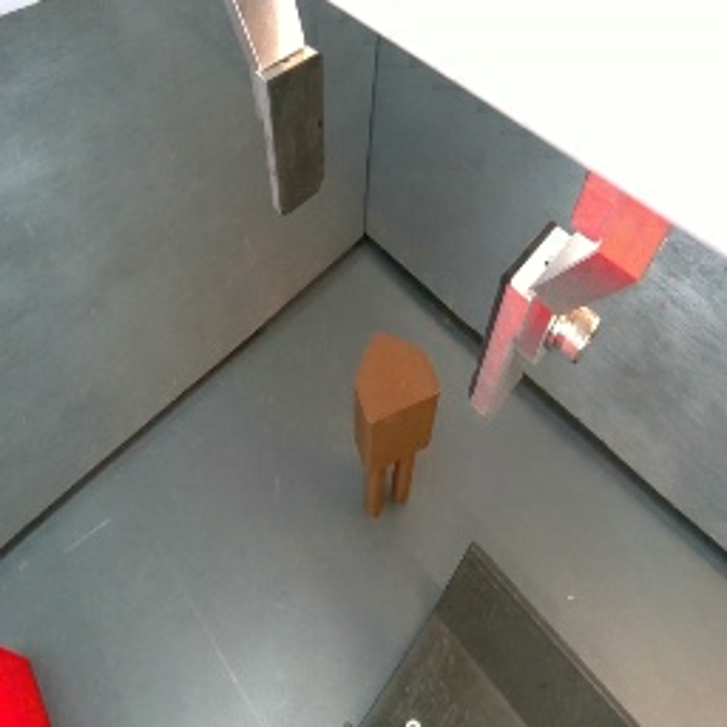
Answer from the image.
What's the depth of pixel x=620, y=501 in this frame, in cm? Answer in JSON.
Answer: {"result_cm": 30.0}
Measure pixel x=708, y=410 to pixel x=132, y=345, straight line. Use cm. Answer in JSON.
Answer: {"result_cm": 38.3}
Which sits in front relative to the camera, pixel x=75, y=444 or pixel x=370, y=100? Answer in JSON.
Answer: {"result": "pixel x=75, y=444"}
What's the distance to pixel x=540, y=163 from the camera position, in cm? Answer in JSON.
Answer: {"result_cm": 33.1}
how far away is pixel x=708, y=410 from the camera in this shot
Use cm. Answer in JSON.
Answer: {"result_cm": 27.8}
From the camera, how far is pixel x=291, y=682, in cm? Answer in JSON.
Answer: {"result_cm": 25.0}
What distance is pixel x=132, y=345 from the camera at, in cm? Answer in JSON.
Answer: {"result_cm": 31.1}
